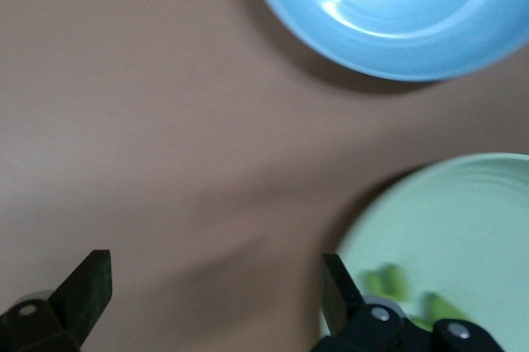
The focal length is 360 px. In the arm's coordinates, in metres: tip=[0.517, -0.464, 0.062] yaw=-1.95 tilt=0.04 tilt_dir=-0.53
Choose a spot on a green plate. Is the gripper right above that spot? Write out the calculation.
Green plate: at (450, 224)
Spot straight below the gripper: (222, 226)
Error right in the image: about 0.147 m
Error up in the image: about -0.002 m
Image right, in the arm's axes = (cos(yaw), sin(yaw)) = (cos(-1.95), sin(-1.95)) = (-0.370, -0.929)
Image up, in the arm's axes = (-sin(yaw), cos(yaw)) = (0.929, -0.370)
Move = error right * image right + error up * image up = 0.147 * (-0.370, -0.929) + (-0.002) * (0.929, -0.370) = (-0.056, -0.136) m
New position = tip + move = (0.517, -0.464) + (-0.056, -0.136) = (0.461, -0.600) m
Length of the move = sqrt((-0.056)^2 + (-0.136)^2) = 0.147 m
Lined up (within 0.02 m)? 0.147 >= 0.02, so no
